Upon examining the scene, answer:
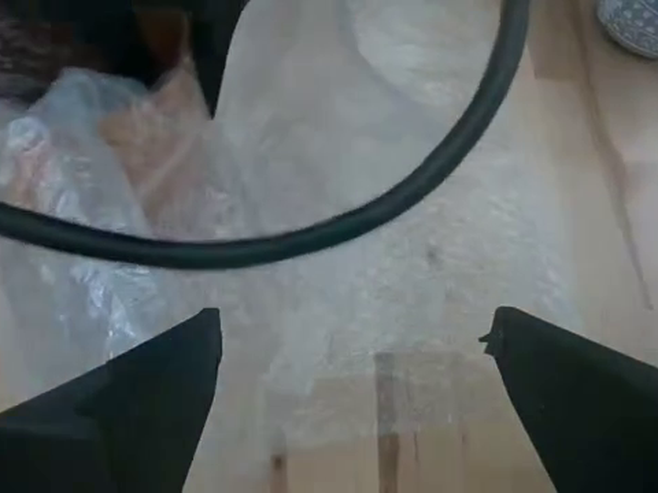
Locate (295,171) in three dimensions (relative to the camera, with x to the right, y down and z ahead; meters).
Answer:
(-0.021, -0.047, 0.279)

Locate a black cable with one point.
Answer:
(328, 225)

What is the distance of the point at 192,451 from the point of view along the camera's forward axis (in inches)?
3.42

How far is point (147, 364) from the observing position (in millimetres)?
71

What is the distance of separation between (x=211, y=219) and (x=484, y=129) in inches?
7.83

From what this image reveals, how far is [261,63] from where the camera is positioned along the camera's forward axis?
30.6 centimetres

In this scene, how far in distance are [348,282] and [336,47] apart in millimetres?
179

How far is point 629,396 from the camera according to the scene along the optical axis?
0.220 feet

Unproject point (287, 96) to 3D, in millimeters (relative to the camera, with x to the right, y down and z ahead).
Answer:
(-29, -102, 300)

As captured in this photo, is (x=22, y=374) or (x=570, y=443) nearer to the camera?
(x=570, y=443)

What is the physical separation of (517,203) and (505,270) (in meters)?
0.051

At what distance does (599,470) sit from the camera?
0.241 feet

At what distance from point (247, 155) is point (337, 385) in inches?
5.84

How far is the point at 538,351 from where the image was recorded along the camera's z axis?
8.9 cm

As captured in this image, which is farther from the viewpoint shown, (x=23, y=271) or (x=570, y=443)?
(x=23, y=271)

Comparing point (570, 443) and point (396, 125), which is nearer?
point (570, 443)

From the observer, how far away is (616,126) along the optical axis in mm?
337

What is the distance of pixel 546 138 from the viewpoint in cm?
32.1
